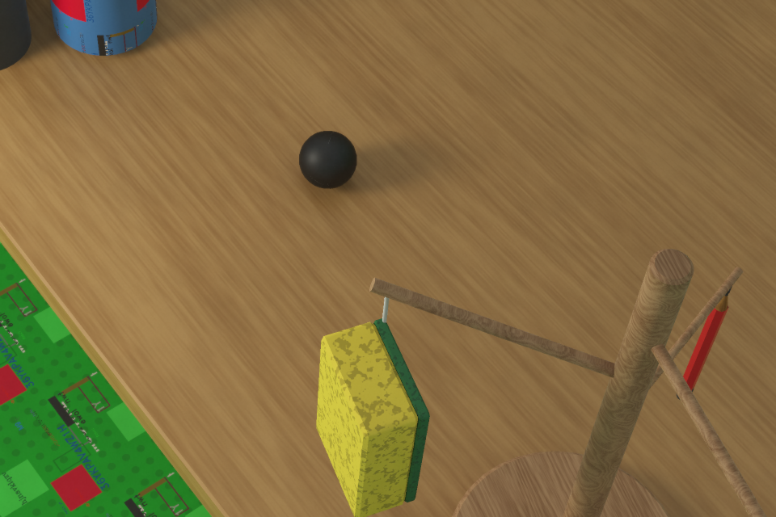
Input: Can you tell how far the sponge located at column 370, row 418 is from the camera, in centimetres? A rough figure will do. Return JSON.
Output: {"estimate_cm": 79}
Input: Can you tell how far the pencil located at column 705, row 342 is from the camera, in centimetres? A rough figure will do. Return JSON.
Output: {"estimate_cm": 97}
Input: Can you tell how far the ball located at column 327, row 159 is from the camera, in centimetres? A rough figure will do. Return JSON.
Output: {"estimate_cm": 115}
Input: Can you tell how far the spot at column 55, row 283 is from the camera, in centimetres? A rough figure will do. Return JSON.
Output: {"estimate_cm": 112}
